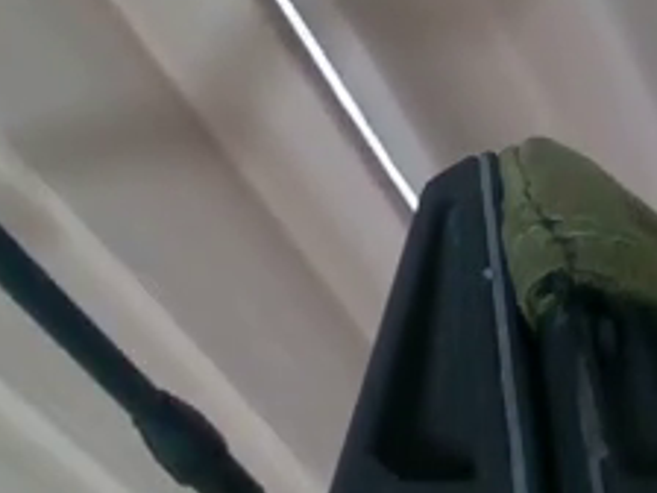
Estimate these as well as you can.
Seen from the camera, the spot at pixel (4, 168) lies at a depth of 72.8 cm.
With the spot at pixel (63, 16) set to zero depth, the spot at pixel (233, 353) sits at 16.8 cm.
The camera depth at the spot at pixel (247, 259) is 82.1 cm.
Judging by eye, the spot at pixel (423, 377) is 8.7 cm from the camera.
In this image, the depth of the spot at pixel (567, 104) is roughly 71.0 cm.
From where the picture was taken, the spot at pixel (139, 165) is about 75.0 cm away.
